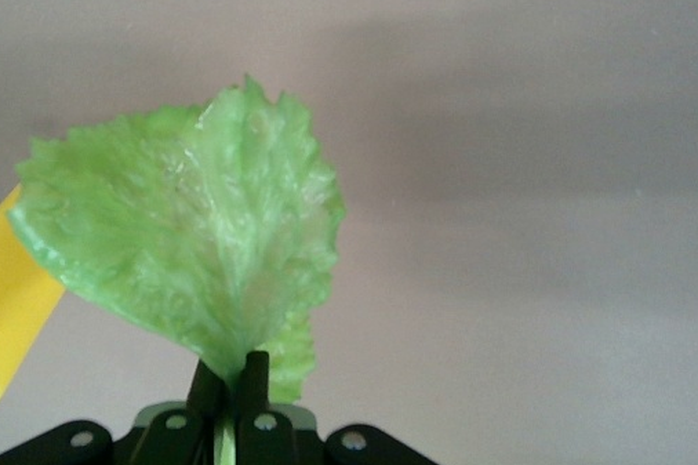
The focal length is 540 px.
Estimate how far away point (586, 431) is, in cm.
36.7
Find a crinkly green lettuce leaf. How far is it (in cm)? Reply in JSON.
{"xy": [191, 220], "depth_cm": 14.3}
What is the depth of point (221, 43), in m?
0.244
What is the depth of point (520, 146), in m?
0.251
